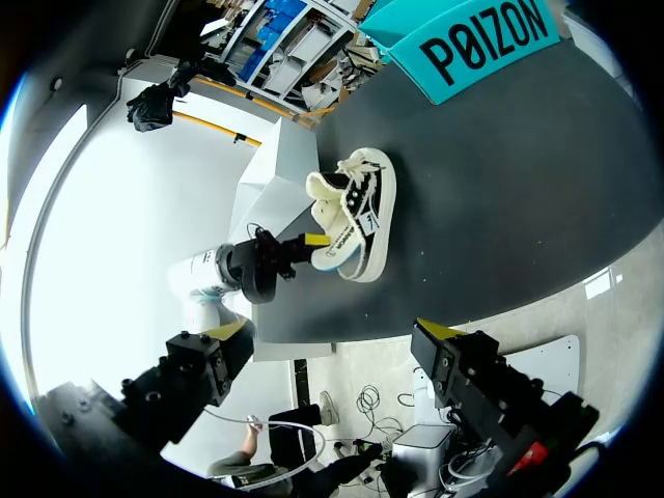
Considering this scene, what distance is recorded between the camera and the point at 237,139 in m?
1.320

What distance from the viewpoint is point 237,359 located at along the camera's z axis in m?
0.090

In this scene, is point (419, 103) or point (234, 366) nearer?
point (234, 366)

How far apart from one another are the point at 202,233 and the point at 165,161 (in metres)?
0.731

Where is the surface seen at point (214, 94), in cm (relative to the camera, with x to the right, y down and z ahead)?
(-121.2, -153.8, 155.2)

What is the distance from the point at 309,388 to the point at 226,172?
194.5 centimetres

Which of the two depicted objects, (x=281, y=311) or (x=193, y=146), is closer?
(x=281, y=311)

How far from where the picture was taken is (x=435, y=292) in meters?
0.283

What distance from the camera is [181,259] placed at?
4.185 feet

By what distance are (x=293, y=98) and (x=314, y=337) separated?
2.650 m

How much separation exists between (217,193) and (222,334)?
5.881 ft

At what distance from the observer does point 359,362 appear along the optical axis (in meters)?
1.230

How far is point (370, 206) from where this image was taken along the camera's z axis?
0.343 meters

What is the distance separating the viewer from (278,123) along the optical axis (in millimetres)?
591

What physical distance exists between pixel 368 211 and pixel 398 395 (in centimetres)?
111.2

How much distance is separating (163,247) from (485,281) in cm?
170.5

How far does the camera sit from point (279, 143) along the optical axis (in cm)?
53.3

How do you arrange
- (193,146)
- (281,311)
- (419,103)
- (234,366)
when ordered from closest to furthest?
(234,366), (419,103), (281,311), (193,146)

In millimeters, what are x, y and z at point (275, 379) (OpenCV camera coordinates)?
(-468, 1037, 1460)

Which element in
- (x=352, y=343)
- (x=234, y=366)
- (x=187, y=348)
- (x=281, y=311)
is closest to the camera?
(x=187, y=348)

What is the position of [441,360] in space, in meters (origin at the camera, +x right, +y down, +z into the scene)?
(0.042, 0.044, 0.071)

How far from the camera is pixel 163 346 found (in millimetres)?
1017
